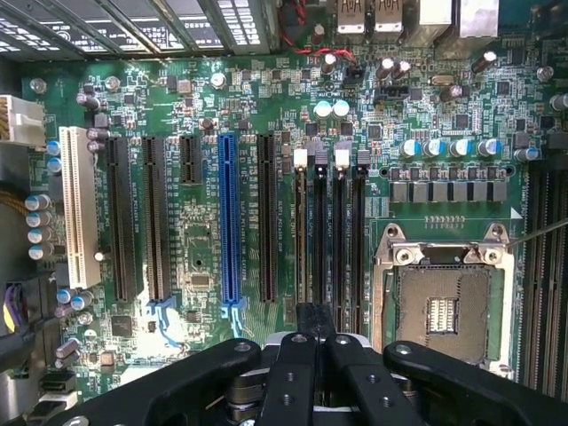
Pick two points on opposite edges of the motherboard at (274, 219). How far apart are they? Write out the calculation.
Physical span ≈ 26.1 cm
Edges: (52, 232), (526, 205)
Span in pixels = √((526 − 52)² + (232 − 205)²) = 475 px
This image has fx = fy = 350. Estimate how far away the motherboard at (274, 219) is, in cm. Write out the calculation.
Depth = focal length × physical span / span in pixels = 350 × 26.1 / 475 = 19.2 cm
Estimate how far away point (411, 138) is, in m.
0.184
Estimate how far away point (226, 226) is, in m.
0.185
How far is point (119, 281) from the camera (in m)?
0.189
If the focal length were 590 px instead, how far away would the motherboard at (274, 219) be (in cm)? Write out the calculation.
Depth = focal length × physical span / span in pixels = 590 × 26.1 / 475 = 32.4 cm
